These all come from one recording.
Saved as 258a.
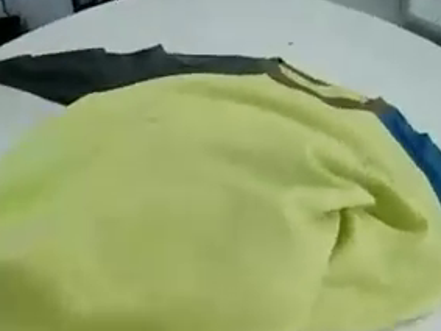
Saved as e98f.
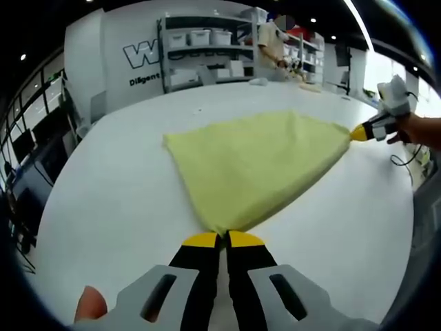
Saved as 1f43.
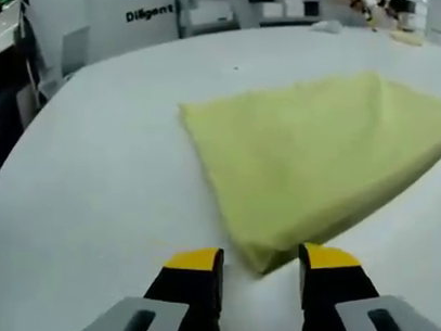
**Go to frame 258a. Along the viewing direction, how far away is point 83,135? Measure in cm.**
23.9

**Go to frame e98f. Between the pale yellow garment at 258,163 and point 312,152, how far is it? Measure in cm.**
9.5

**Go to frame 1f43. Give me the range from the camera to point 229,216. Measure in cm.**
15.2

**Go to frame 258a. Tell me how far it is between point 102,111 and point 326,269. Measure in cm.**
21.1

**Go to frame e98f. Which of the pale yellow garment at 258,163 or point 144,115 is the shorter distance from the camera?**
pale yellow garment at 258,163

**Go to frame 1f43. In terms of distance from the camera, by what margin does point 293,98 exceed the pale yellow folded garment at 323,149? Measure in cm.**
9.1

